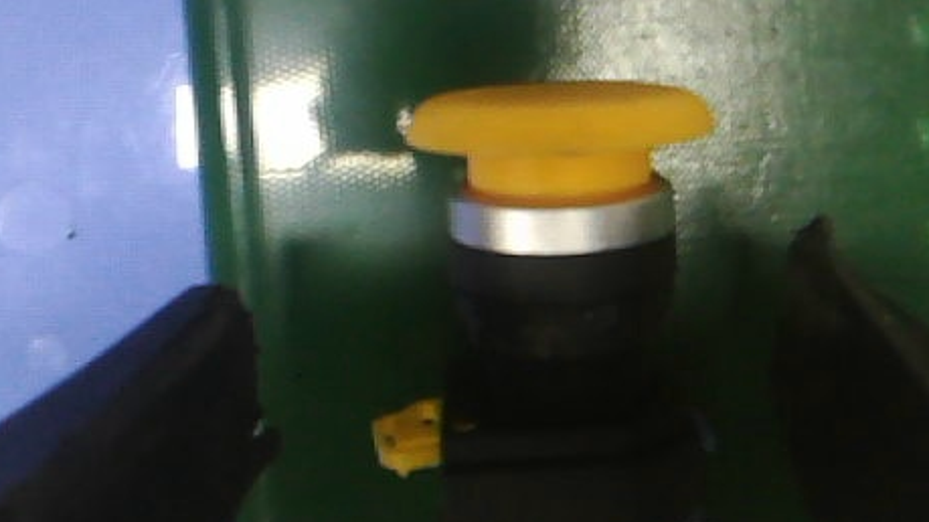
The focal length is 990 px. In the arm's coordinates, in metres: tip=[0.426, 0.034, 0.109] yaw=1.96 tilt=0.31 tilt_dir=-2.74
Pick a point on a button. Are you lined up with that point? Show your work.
Button: at (563, 284)
Where the gripper would land: (509, 403)
Error right in the picture ≈ 0.005 m
Error up in the picture ≈ 0.015 m
Picture right, in the arm's axes = (cos(yaw), sin(yaw)) = (cos(1.96), sin(1.96)) = (-0.379, 0.925)
Picture up, in the arm's axes = (-sin(yaw), cos(yaw)) = (-0.925, -0.379)
Move = error right * picture right + error up * picture up = 0.005 * (-0.379, 0.925) + 0.015 * (-0.925, -0.379) = (-0.016, -0.001) m
New position = tip + move = (0.426, 0.034) + (-0.016, -0.001) = (0.410, 0.033) m
Distance to move = sqrt((-0.016)^2 + (-0.001)^2) = 0.016 m
Lined up (within 0.02 m)? 0.016 < 0.02, so yes
